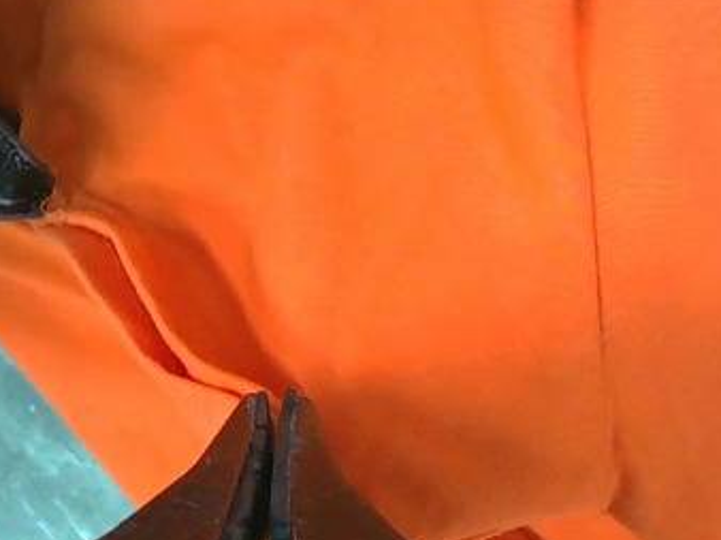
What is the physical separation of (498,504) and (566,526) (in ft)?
0.060

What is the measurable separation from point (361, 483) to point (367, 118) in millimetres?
85

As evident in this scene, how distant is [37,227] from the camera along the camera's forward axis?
22.5 cm

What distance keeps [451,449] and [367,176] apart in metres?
0.064

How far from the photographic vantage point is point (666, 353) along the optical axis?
0.562ft

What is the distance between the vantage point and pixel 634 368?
17.4cm

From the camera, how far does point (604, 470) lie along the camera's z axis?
0.179 m

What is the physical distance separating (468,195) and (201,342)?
7.3cm

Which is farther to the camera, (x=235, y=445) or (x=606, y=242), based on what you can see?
(x=606, y=242)

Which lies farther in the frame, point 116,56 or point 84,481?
point 84,481

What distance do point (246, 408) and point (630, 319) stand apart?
0.271ft

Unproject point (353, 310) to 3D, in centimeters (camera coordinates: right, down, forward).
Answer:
(-0.2, 0.9, 19.2)

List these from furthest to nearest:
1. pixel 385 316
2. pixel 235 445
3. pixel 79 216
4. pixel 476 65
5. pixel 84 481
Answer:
pixel 84 481, pixel 79 216, pixel 385 316, pixel 476 65, pixel 235 445

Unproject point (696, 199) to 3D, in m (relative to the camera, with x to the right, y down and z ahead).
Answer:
(0.062, -0.013, 0.161)

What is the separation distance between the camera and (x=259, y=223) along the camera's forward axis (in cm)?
19.9

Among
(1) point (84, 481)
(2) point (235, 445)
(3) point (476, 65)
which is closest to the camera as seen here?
(2) point (235, 445)

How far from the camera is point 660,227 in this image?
6.46 inches

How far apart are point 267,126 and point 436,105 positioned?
0.041m

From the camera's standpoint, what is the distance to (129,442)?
25.4 cm

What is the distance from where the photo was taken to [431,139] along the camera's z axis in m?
0.176

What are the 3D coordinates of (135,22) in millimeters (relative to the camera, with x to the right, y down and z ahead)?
(-53, -58, 197)

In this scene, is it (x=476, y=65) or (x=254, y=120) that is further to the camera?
(x=254, y=120)

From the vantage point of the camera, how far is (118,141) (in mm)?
209
